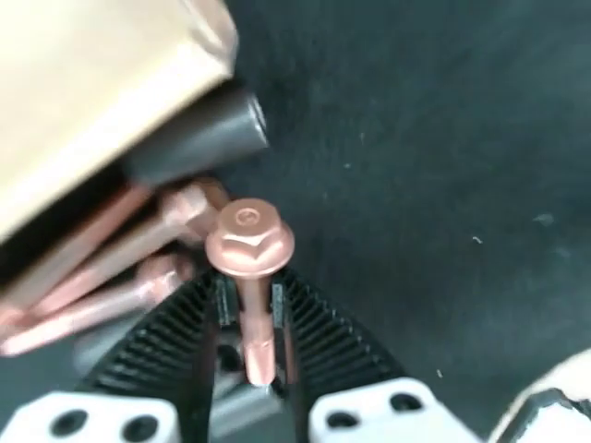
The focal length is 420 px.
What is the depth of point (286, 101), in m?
0.12
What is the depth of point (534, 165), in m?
0.14
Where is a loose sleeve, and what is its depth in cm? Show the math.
Location: (199, 137)
Edges: (125, 158), (261, 110)
Apparent size = √((261 - 125)² + (158 - 110)²) = 144 px
True size ≈ 4.2 cm
Depth = focal length × true size / apparent size = 420 × 4.2 / 144 = 12.2 cm
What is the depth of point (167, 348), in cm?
9.2
